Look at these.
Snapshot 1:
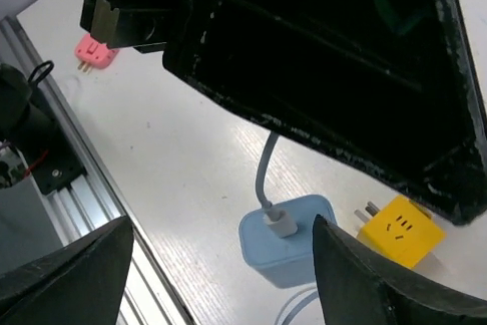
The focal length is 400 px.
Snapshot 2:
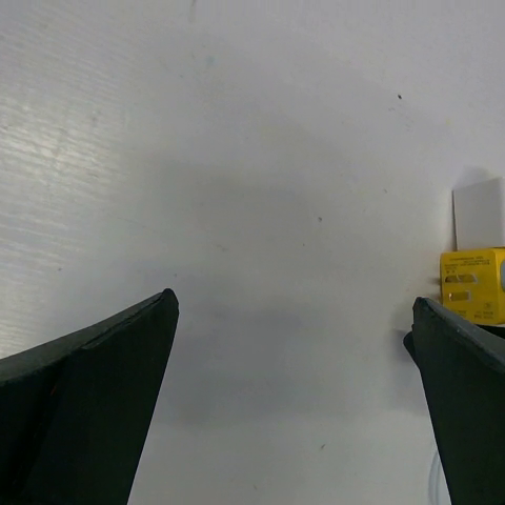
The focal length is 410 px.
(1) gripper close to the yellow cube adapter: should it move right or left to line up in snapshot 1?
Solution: right
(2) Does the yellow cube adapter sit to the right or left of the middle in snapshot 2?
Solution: right
